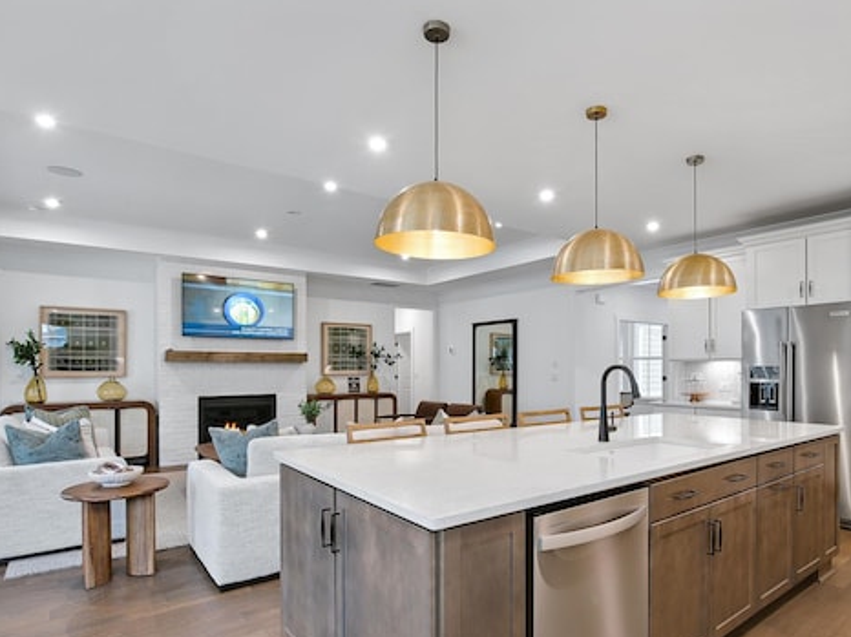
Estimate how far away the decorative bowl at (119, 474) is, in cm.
325.8
